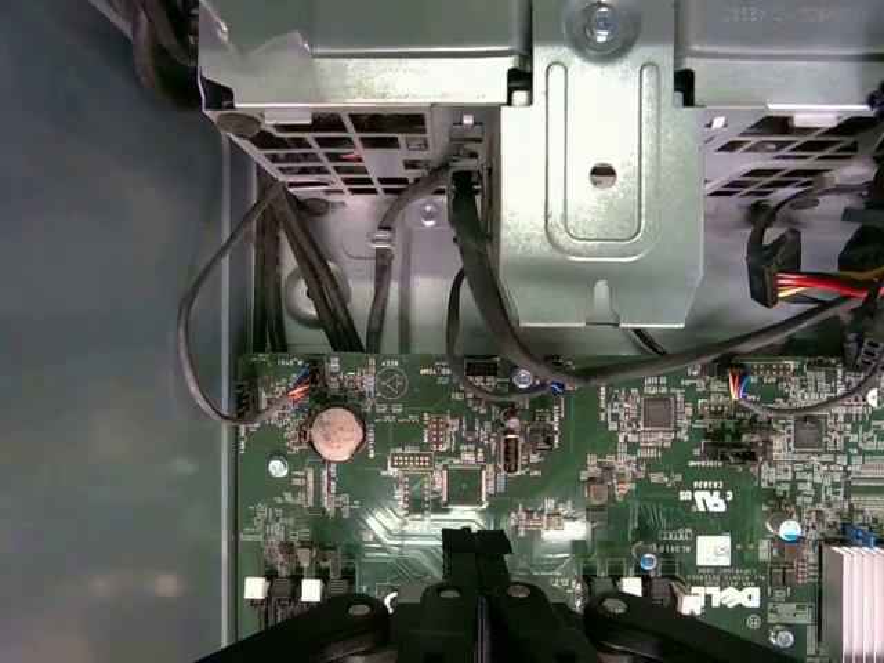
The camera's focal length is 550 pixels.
**Question:** is the coin battery located at <334, 433> thinner than 2 inches across
(yes/no)
**Answer:** Yes.

**Question:** What distance is there between the coin battery located at <334, 433> and the metal drive cage located at <594, 181>? Roughly is fine.
**Answer:** 5 inches.

**Question:** Need the closer of the coin battery located at <334, 433> and the metal drive cage located at <594, 181> to the camera.
**Answer:** The metal drive cage.

